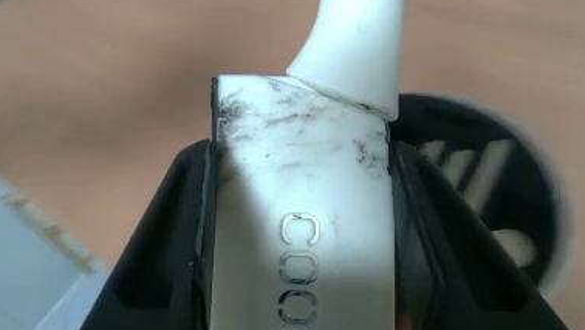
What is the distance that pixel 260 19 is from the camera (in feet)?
2.40

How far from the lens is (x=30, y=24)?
86.0 centimetres

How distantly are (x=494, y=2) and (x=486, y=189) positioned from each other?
486 millimetres

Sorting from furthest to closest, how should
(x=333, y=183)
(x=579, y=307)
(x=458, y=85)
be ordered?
(x=458, y=85)
(x=579, y=307)
(x=333, y=183)

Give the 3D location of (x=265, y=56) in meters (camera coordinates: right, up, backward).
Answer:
(-0.037, 0.144, -0.676)

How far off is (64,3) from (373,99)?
0.90 metres

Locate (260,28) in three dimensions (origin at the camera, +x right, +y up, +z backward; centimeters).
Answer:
(-4.5, 19.1, -71.5)

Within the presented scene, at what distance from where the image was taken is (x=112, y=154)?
612mm

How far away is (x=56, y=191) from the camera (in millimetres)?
589

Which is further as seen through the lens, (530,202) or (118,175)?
(118,175)

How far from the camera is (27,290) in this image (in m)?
1.19

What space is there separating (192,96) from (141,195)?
0.518ft

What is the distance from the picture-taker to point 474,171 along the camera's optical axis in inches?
10.44

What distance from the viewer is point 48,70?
755mm

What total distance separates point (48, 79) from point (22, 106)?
2.26 inches

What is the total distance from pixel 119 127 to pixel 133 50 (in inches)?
6.35

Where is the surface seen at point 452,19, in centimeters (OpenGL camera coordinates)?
(19.9, 18.1, -64.2)

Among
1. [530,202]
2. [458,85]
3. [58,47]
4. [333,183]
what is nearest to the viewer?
[333,183]

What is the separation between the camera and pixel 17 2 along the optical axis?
0.92m

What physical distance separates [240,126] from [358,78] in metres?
0.03

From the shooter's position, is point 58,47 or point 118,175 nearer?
point 118,175

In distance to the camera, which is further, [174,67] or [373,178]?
[174,67]

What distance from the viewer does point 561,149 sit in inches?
19.69
